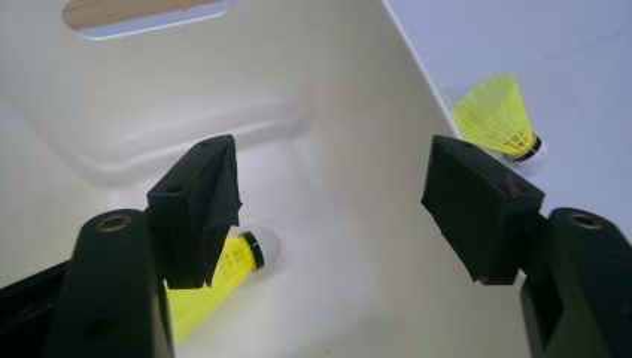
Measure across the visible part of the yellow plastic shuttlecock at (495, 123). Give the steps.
True span ~ 6.9 cm
Opposite edges: (478, 85), (511, 159)
Span in pixels = sqrt((511 - 478)**2 + (159 - 85)**2) = 81 px
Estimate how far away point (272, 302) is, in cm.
22.7
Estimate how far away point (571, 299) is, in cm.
5.7
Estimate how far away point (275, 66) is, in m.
0.237
